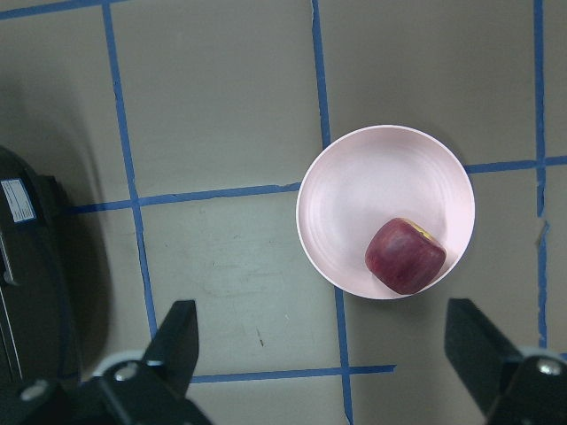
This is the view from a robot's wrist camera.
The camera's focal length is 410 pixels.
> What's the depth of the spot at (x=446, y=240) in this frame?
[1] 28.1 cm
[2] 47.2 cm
[2]
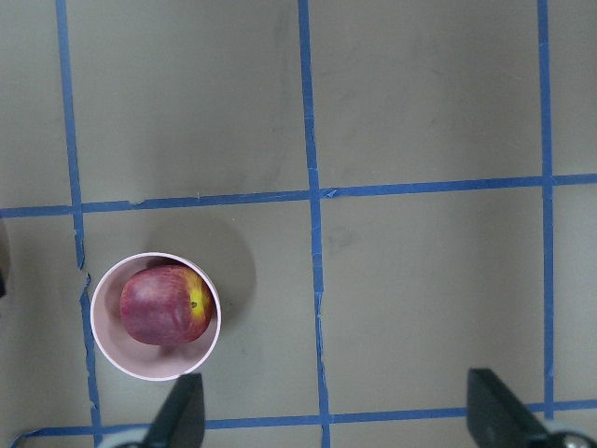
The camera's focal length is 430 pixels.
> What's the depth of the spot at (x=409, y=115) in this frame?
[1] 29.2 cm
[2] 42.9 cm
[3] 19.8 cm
[2]
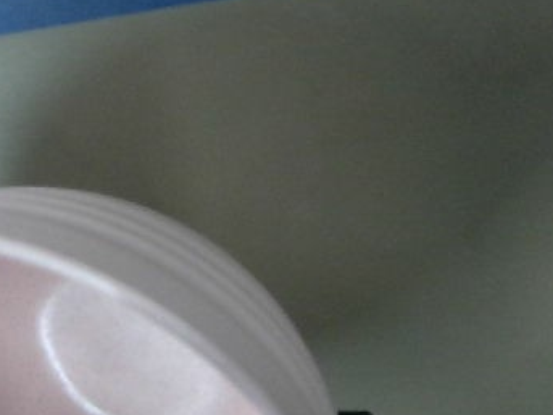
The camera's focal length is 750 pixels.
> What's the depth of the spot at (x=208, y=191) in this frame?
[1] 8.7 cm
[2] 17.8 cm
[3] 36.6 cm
[2]
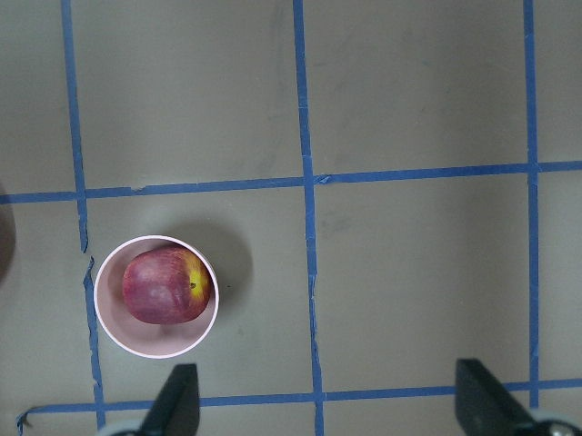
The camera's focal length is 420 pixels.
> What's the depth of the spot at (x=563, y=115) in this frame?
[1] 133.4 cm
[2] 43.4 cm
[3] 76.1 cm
[2]
